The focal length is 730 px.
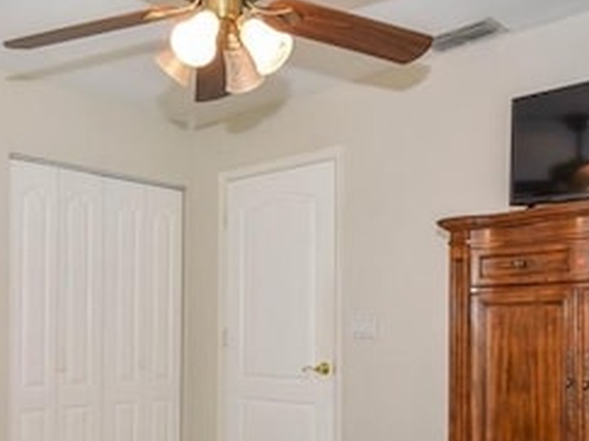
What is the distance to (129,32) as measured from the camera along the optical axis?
3375 mm

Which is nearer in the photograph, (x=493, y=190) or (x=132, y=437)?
(x=493, y=190)

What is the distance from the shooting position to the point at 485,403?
9.29 feet

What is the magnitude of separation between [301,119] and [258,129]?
33cm

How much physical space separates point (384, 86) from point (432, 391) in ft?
5.16

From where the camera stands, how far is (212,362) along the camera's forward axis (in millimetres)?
4509

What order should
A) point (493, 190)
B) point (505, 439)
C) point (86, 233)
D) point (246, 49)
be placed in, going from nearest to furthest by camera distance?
point (246, 49)
point (505, 439)
point (493, 190)
point (86, 233)

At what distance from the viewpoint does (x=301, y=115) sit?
427 centimetres

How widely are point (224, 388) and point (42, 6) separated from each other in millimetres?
2434

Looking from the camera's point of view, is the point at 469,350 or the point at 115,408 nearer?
the point at 469,350

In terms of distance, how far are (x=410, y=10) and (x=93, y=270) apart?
2.19m

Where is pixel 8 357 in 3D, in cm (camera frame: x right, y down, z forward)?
(-149, 71, 366)

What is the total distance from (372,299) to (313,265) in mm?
436

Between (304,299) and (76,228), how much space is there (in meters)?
1.35

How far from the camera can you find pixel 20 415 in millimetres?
3702

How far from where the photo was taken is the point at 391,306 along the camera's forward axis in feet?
12.3

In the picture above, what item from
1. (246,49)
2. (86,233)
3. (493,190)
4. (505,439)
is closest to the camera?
(246,49)

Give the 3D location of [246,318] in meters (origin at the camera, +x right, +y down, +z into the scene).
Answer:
(-0.30, 0.60, 4.38)

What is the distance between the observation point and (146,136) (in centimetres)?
448

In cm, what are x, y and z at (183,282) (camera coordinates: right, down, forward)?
(-73, 41, 469)

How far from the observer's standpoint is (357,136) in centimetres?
401

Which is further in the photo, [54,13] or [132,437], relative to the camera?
[132,437]

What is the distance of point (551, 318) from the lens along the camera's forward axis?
2717 millimetres
